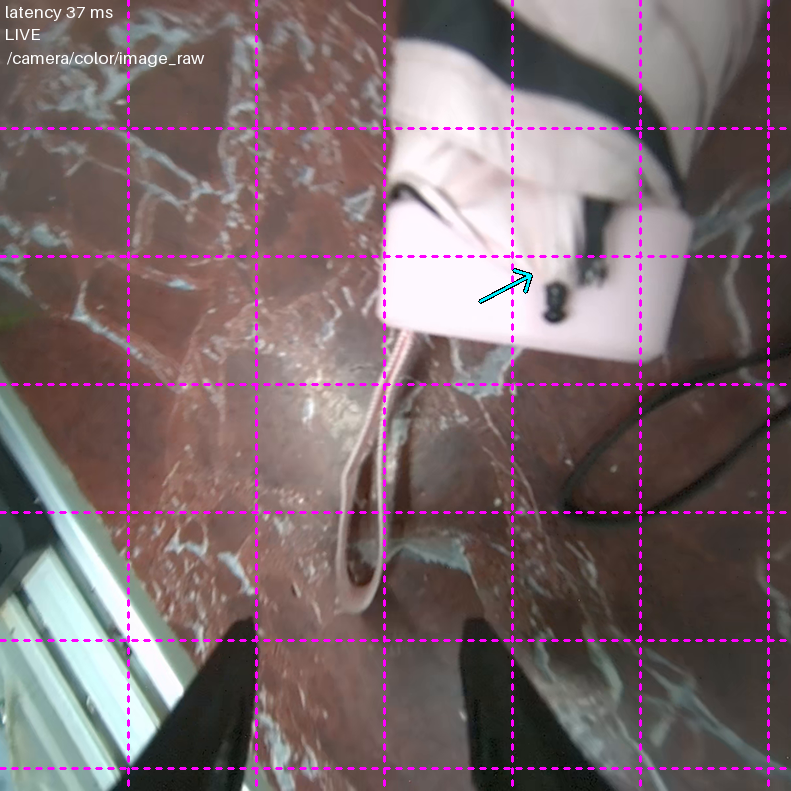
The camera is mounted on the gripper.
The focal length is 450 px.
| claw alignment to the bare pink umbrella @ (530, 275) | 2.8 centimetres right, 7.1 centimetres up. |
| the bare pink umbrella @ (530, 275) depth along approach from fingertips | 1.1 centimetres. |
